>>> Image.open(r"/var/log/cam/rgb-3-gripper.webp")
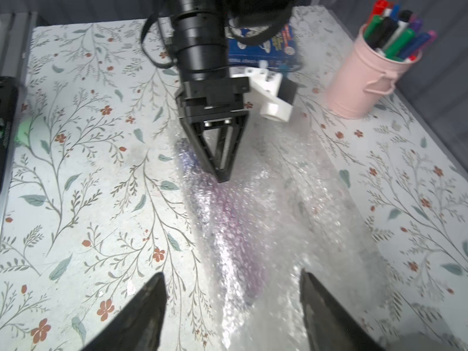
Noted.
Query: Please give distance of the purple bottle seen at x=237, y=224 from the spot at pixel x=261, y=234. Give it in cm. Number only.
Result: 3.5
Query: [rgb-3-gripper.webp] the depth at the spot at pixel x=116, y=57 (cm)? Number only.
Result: 39.0
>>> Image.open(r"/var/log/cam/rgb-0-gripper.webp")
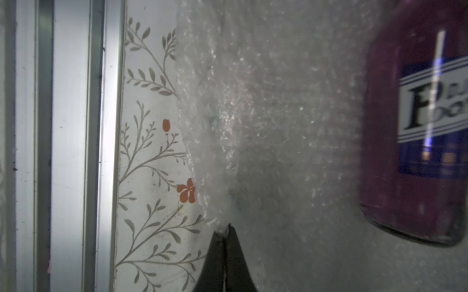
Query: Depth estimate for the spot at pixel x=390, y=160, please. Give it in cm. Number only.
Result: 11.1
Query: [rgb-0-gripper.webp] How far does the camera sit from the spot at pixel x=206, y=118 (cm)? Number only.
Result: 12.2
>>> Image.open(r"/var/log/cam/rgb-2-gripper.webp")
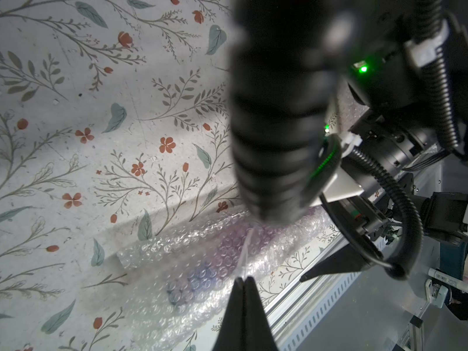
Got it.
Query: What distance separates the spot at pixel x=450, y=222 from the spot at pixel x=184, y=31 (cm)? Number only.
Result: 49.4
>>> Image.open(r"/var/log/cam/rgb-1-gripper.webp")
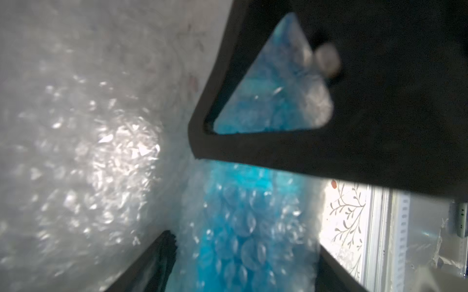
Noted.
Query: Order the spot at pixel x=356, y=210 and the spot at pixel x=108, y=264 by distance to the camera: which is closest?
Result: spot at pixel x=108, y=264
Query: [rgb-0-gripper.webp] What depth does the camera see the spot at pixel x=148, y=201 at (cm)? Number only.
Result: 12.3
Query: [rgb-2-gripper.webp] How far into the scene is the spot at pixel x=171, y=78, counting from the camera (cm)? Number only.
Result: 20.5
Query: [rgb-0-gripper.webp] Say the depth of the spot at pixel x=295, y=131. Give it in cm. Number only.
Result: 12.2
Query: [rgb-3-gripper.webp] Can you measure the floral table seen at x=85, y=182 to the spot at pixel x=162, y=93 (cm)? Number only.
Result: 18.8
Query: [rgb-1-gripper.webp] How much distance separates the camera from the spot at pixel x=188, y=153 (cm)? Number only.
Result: 10.4
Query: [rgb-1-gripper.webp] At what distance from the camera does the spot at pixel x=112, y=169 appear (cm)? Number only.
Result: 8.6
